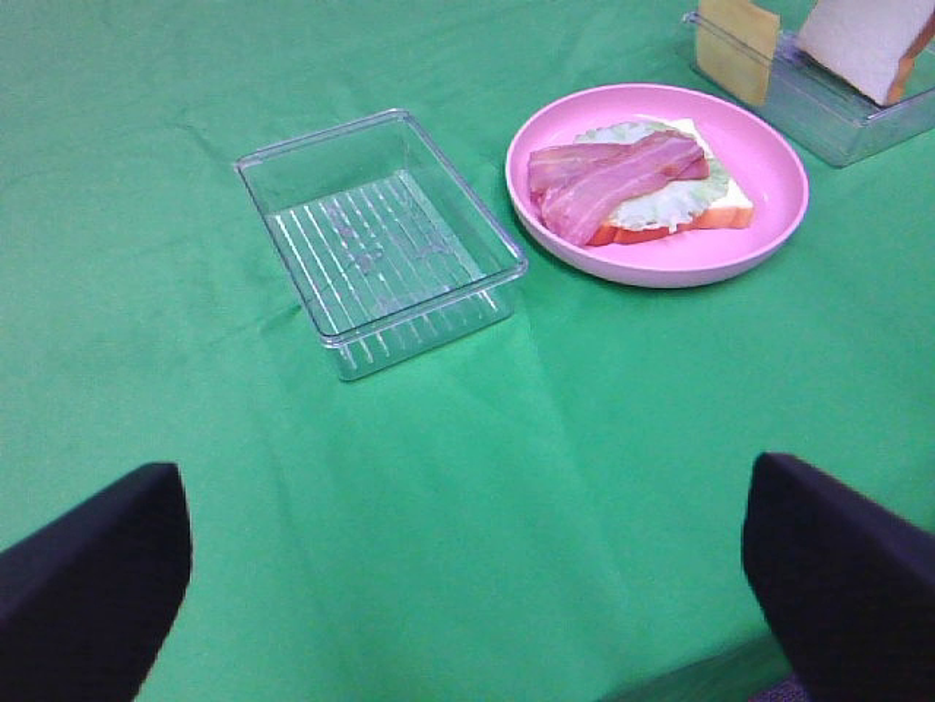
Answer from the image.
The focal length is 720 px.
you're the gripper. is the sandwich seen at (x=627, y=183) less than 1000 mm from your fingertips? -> yes
